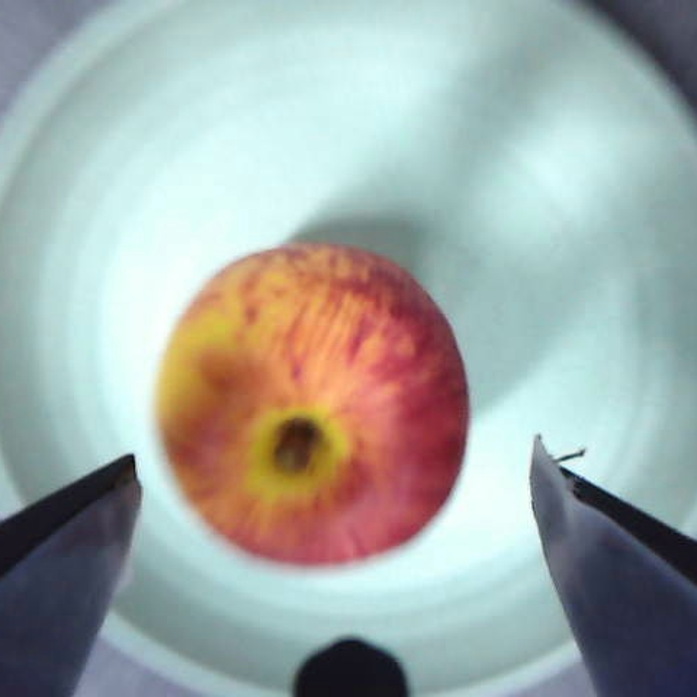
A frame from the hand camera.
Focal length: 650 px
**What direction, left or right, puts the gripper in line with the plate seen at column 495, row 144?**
I'm going with right.

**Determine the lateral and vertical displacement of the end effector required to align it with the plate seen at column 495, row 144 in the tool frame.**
It's 4.0 cm right and 6.0 cm up.

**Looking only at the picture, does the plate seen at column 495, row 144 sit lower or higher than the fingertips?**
In the picture, the plate seen at column 495, row 144 appears higher than the fingertips.

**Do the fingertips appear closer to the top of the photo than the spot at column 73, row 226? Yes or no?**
No.

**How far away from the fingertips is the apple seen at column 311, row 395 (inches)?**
Something like 1 inch.

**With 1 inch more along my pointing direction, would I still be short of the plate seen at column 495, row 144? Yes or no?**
Yes.

